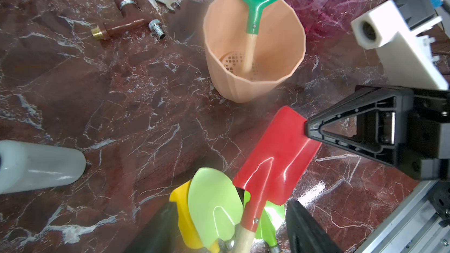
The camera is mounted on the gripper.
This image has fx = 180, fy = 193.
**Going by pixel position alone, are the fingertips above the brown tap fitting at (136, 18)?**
no

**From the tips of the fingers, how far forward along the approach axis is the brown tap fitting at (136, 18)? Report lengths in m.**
0.295 m

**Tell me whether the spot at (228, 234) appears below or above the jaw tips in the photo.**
below

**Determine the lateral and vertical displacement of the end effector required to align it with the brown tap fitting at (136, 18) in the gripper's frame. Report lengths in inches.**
left 6.6 in, up 2.8 in

